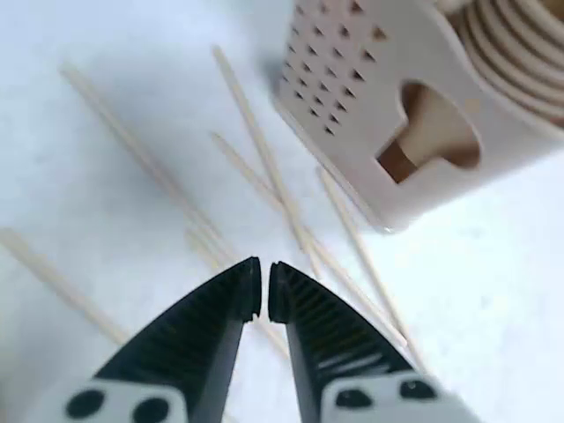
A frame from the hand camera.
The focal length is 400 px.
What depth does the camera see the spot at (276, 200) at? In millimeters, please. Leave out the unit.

286

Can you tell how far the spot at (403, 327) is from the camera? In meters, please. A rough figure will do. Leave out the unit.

0.27

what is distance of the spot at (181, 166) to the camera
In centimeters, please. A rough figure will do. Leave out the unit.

28

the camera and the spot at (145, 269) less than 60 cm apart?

Yes

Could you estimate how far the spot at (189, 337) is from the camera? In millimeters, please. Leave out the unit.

95

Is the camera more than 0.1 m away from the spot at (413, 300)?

Yes

